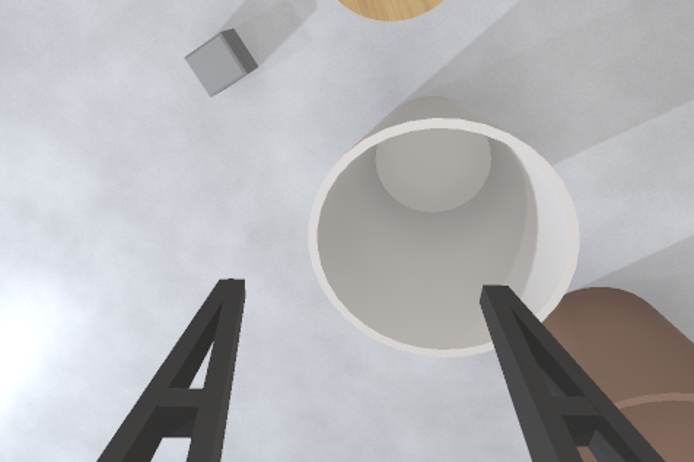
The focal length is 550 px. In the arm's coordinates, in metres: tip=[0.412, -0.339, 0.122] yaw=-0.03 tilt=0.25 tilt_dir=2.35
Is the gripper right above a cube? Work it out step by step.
Cube: pixel (220, 61)
Spot straight below the gripper: (393, 126)
Offset right in the image ≈ -0.076 m
Offset up in the image ≈ 0.014 m
Image right, in the arm's axes = (cos(yaw), sin(yaw)) = (cos(-0.03), sin(-0.03)) = (1.000, -0.030)
Image up, in the arm's axes = (-sin(yaw), cos(yaw)) = (0.030, 1.000)
Move = offset right * image right + offset up * image up = -0.076 * (1.000, -0.030) + 0.014 * (0.030, 1.000) = (-0.076, 0.016) m
Goal = tip + move = (0.412, -0.339) + (-0.076, 0.016) = (0.336, -0.323) m
Distance to move = sqrt((-0.076)^2 + 0.016^2) = 0.078 m
Lined up (within 0.02 m)? 0.078 >= 0.02, so no
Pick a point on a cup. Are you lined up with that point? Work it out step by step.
Cup: pixel (441, 228)
Spot straight below the gripper: (393, 126)
Offset right in the image ≈ 0.025 m
Offset up in the image ≈ -0.055 m
Image right, in the arm's axes = (cos(yaw), sin(yaw)) = (cos(-0.03), sin(-0.03)) = (1.000, -0.030)
Image up, in the arm's axes = (-sin(yaw), cos(yaw)) = (0.030, 1.000)
Move = offset right * image right + offset up * image up = 0.025 * (1.000, -0.030) + (-0.055) * (0.030, 1.000) = (0.023, -0.056) m
Goal = tip + move = (0.412, -0.339) + (0.023, -0.056) = (0.435, -0.395) m
Distance to move = sqrt(0.023^2 + (-0.056)^2) = 0.061 m
Lined up (within 0.02 m)? 0.061 >= 0.02, so no
